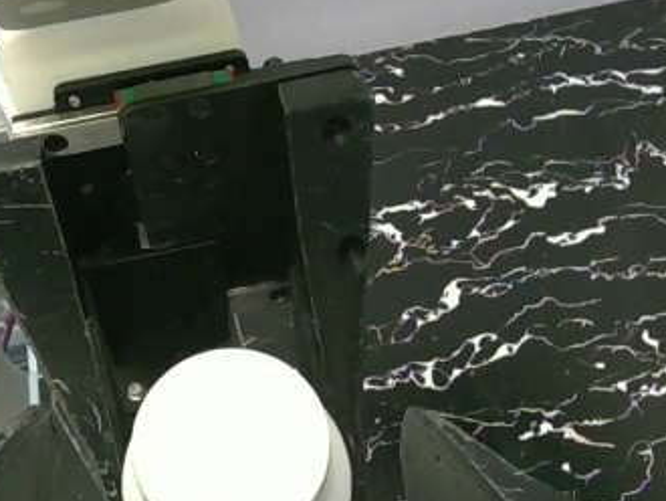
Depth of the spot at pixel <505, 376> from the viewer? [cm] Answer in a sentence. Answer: The camera's distance to the spot at pixel <505, 376> comes out to 59.3 centimeters.
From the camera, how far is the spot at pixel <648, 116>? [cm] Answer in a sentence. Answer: The camera sees the spot at pixel <648, 116> at a depth of 73.3 centimeters.
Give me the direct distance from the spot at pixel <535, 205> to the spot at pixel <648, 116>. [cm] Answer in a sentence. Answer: As the crow flies, the spot at pixel <535, 205> to the spot at pixel <648, 116> is 15.0 centimeters.
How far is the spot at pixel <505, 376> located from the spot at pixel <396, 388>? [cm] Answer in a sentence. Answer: The real-world distance between the spot at pixel <505, 376> and the spot at pixel <396, 388> is approximately 7.9 centimeters.
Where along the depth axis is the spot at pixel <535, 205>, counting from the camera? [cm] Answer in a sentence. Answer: From the lens, the spot at pixel <535, 205> is about 67.7 centimeters away.
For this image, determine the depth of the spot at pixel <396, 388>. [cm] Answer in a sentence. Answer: In this image, the depth of the spot at pixel <396, 388> is roughly 58.5 centimeters.
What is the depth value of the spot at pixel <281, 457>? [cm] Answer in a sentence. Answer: Along the camera's viewing axis, the spot at pixel <281, 457> is 15.6 centimeters out.
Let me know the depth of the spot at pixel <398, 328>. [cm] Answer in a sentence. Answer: From the viewpoint of this photo, the spot at pixel <398, 328> is 61.2 centimeters away.
